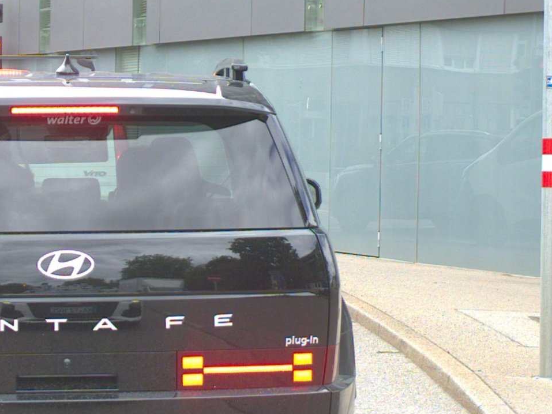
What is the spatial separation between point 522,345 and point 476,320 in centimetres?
166

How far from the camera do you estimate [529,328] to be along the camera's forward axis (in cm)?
1425

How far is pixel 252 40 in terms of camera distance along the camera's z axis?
27162 mm

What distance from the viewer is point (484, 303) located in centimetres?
1664

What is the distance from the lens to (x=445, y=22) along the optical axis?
73.6ft

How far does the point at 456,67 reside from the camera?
73.8 ft

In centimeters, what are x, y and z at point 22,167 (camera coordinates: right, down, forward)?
(-102, -16, 792)

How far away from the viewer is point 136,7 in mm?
30266

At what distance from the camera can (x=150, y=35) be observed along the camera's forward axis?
29.9 meters

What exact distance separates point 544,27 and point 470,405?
10.8m

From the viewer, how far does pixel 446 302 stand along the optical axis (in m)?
16.5

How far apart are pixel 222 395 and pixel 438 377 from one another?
20.9 feet

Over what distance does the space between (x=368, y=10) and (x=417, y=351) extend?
1125 centimetres

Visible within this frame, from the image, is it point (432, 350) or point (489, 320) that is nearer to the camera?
point (432, 350)

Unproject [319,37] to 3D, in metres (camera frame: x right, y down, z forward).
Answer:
(0.57, -2.17, 25.41)

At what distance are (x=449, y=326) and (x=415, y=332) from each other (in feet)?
2.03

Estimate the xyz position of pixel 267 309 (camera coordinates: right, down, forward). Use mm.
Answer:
(-25, 298, 5802)

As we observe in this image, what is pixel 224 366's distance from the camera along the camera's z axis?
19.2 ft

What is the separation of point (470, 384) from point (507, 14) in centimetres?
1083
